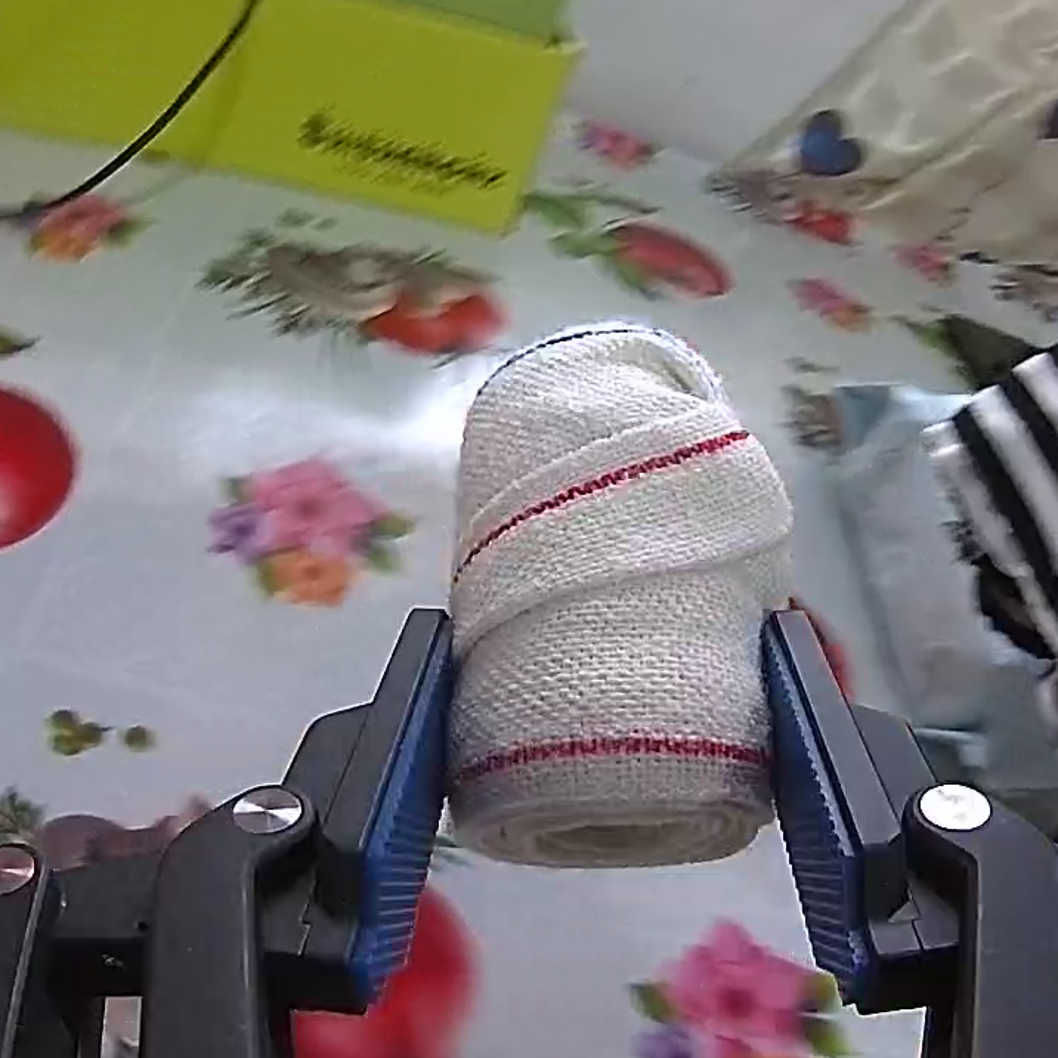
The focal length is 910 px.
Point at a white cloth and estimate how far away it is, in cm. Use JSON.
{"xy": [624, 519], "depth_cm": 10.9}
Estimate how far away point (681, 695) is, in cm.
9.7
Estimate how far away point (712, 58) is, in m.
0.566
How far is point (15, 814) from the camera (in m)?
0.153
